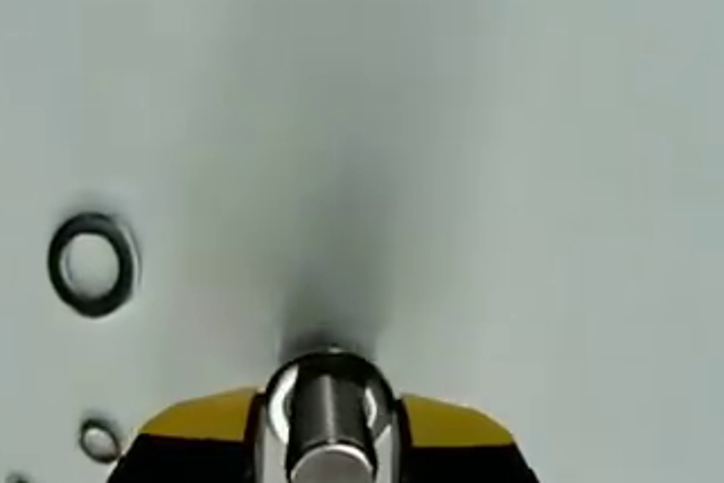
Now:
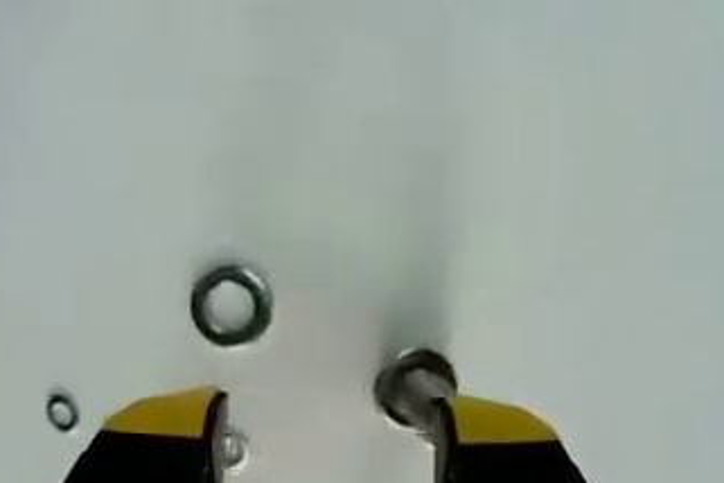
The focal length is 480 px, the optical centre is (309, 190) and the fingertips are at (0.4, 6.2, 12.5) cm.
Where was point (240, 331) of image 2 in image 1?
[103, 295]
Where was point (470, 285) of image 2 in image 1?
[409, 260]
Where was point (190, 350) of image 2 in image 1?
[56, 318]
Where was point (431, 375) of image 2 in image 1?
[353, 371]
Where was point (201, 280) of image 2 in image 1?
[59, 233]
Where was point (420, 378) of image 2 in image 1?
[338, 372]
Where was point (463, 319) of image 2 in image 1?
[399, 297]
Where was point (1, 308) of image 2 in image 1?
out of view
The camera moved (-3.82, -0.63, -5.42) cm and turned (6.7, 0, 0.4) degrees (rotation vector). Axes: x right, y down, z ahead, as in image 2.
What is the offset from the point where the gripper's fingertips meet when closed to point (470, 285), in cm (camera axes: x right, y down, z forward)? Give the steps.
In image 1: (409, 260)
Lens distortion: too large to triangulate
Depth by eye ~ 20.1 cm
Right of the camera ~ 7.1 cm
Down from the camera ~ 4.2 cm
From the fingertips = (right, down, depth) - fingertips = (7.1, 4.2, 20.1) - (0.4, 6.2, 12.5) = (6.7, -2.0, 7.6) cm
Between the fingers? no
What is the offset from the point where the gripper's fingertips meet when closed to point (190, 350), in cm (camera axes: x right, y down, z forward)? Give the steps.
In image 1: (56, 318)
Lens distortion: too large to triangulate
Depth by eye ~ 19.6 cm
Right of the camera ~ -5.2 cm
Down from the camera ~ 7.0 cm
From the fingertips = (right, down, depth) - fingertips = (-5.2, 7.0, 19.6) - (0.4, 6.2, 12.5) = (-5.6, 0.8, 7.1) cm
Between the fingers? no
